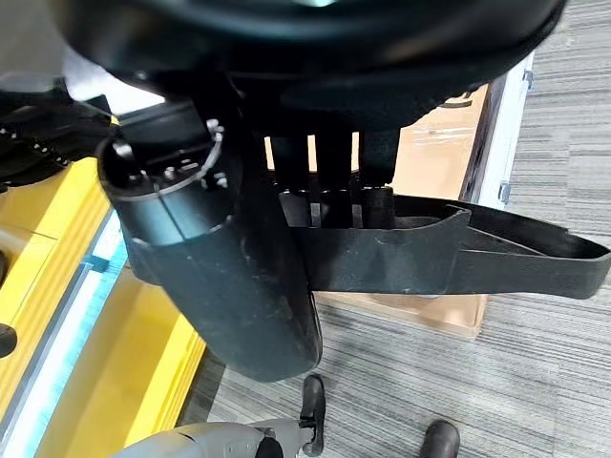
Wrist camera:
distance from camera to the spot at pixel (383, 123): 0.07 m.
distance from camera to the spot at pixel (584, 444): 0.54 m.
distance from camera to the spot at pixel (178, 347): 0.75 m.
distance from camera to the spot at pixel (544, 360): 0.61 m.
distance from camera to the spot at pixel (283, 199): 0.11 m.
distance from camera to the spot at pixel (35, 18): 0.07 m.
